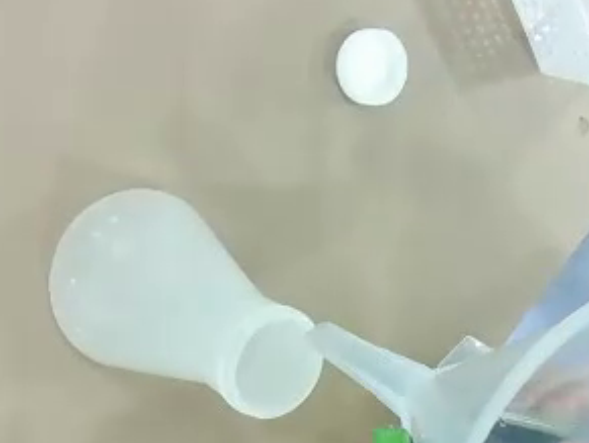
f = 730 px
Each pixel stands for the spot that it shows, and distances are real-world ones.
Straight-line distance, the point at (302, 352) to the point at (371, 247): 0.239m.
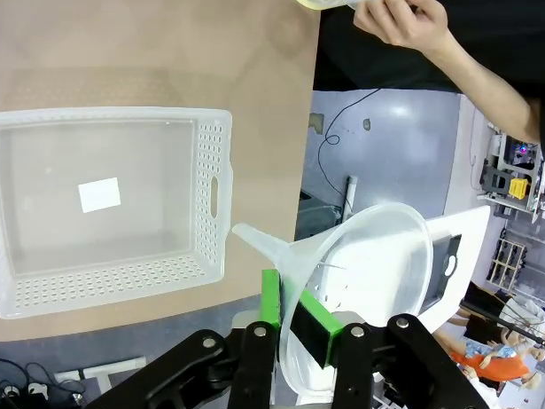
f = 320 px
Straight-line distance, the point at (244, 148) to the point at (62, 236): 0.281m.
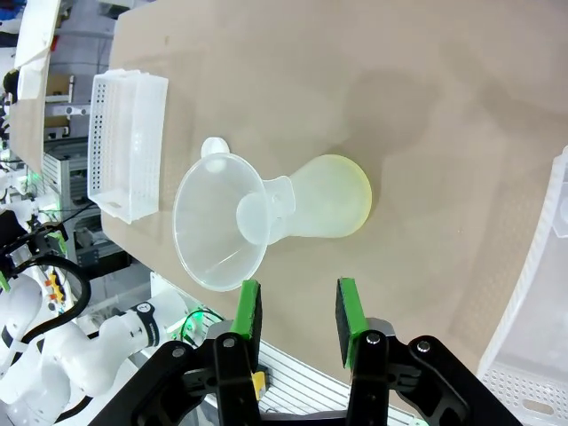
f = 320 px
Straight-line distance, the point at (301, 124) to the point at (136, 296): 2.492m.
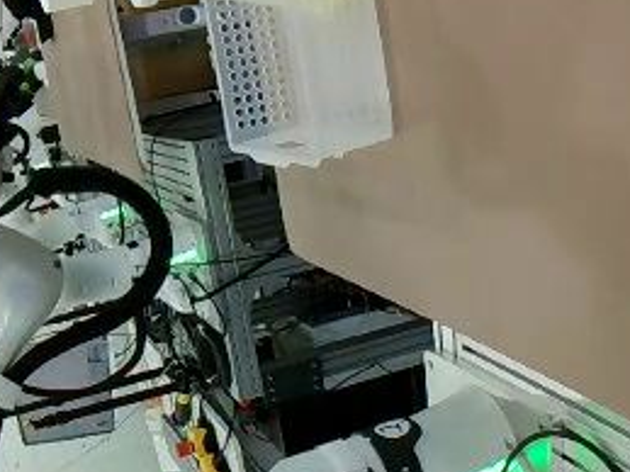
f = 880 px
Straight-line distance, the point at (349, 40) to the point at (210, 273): 1.190m.
